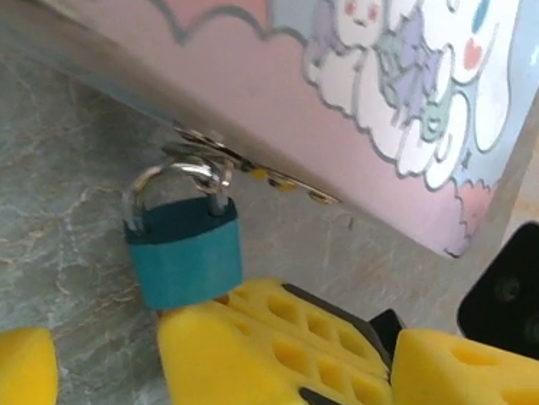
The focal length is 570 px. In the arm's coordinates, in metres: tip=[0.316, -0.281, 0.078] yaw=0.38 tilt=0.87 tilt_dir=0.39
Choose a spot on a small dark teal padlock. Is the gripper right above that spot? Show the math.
Small dark teal padlock: pixel (183, 244)
Where the gripper would land: (11, 218)
Offset right in the image ~ 0.019 m
Offset up in the image ~ -0.001 m
Image right, in the arm's axes = (cos(yaw), sin(yaw)) = (cos(0.38), sin(0.38)) = (0.929, 0.371)
Image up, in the arm's axes = (-sin(yaw), cos(yaw)) = (-0.371, 0.929)
Move = offset right * image right + offset up * image up = 0.019 * (0.929, 0.371) + (-0.001) * (-0.371, 0.929) = (0.018, 0.006) m
Goal = tip + move = (0.316, -0.281) + (0.018, 0.006) = (0.334, -0.275) m
Distance to move = sqrt(0.018**2 + 0.006**2) = 0.019 m
Lined up (within 0.02 m)? 0.019 < 0.02, so yes
